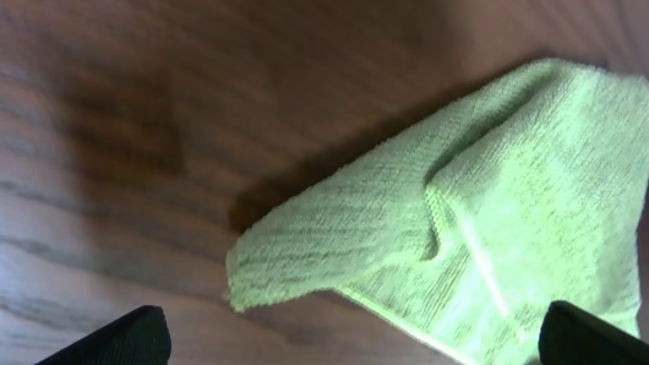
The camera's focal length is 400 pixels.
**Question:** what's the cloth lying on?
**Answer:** a brown wooden surface

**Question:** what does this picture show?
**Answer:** a light green cloth lies partly folded on a dark brown wooden surface, with the dark tips of a gripper at the bottom edge.

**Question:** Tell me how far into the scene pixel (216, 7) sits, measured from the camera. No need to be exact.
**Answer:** 13 centimeters.

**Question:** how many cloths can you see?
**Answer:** there's just one cloth.

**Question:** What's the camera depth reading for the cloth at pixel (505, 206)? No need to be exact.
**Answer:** 18 centimeters.

